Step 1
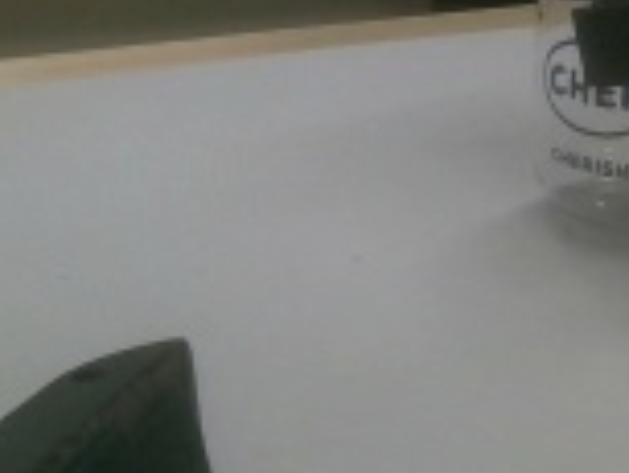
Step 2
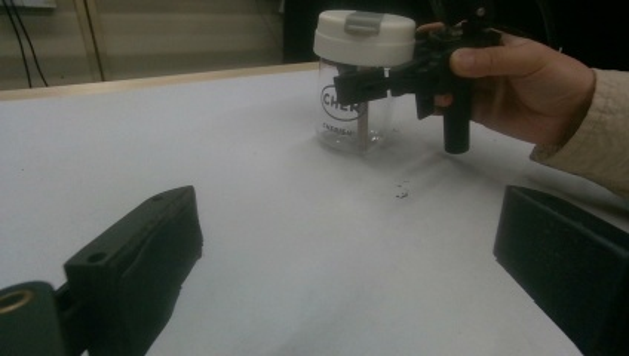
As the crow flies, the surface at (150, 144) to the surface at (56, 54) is 124.3cm.
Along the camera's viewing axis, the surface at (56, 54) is 115.3cm out.
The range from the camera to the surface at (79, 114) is 31.2cm.
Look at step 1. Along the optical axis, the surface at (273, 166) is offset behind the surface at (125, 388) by 28.3cm.
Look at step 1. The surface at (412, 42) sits 50.3cm from the camera.
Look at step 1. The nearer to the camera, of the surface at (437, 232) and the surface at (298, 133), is the surface at (437, 232).
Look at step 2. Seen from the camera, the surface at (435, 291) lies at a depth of 18.6cm.
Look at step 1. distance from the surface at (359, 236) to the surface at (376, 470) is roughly 11.5cm
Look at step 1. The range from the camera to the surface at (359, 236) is 31.1cm.
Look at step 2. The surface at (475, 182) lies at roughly 29.9cm from the camera.
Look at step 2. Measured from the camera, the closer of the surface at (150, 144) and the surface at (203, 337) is the surface at (203, 337).
